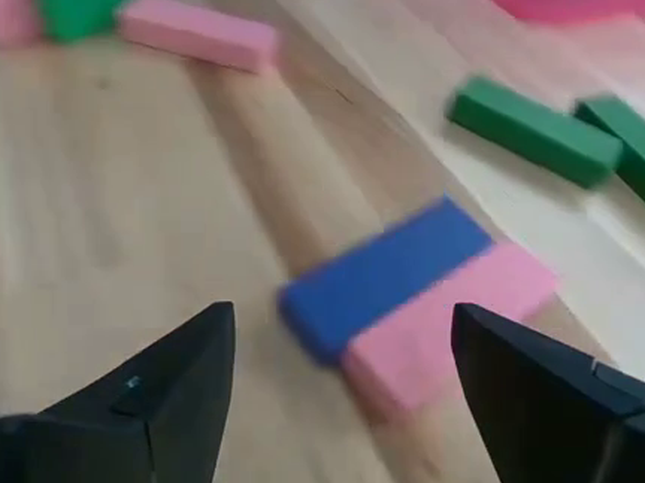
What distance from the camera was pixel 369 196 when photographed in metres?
0.194

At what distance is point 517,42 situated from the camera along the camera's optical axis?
0.293 meters

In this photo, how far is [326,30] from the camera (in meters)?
0.273

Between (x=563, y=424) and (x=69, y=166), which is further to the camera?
(x=69, y=166)

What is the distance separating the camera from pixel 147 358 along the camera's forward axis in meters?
0.076

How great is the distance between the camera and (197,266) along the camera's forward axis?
16.3 centimetres

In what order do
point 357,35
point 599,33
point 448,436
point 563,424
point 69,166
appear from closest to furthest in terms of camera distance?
point 563,424 → point 448,436 → point 69,166 → point 357,35 → point 599,33

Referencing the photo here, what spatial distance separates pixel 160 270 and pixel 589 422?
0.131 m

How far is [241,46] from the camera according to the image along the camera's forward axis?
229 mm

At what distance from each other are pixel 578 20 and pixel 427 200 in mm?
212

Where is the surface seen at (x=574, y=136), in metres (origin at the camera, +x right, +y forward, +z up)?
(0.109, 0.212, 0.046)

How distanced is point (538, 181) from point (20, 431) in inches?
8.51

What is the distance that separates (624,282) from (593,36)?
0.661ft

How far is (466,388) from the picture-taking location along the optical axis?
100 millimetres

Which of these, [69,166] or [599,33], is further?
[599,33]

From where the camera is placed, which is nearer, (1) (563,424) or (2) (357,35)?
(1) (563,424)

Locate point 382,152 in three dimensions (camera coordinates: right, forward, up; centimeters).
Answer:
(2.6, 21.2, 3.9)

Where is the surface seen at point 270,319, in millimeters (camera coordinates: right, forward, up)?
(-16, 154, -25)

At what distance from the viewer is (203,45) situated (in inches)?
9.16

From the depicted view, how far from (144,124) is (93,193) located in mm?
43

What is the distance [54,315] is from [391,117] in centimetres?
16.3

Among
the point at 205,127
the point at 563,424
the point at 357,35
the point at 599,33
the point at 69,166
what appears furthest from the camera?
the point at 599,33

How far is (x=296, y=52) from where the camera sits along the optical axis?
254mm
